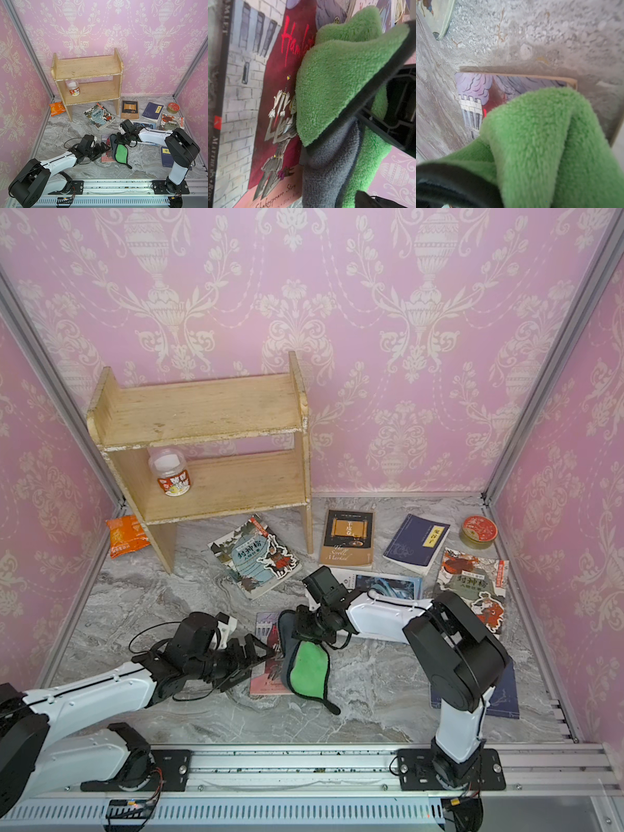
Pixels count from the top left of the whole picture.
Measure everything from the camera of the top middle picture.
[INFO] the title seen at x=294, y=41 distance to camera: 127 mm
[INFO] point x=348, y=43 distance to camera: 117 mm
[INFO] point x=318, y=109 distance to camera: 121 mm
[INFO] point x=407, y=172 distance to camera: 686 mm
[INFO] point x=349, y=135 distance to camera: 145 mm
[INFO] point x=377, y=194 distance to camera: 728 mm
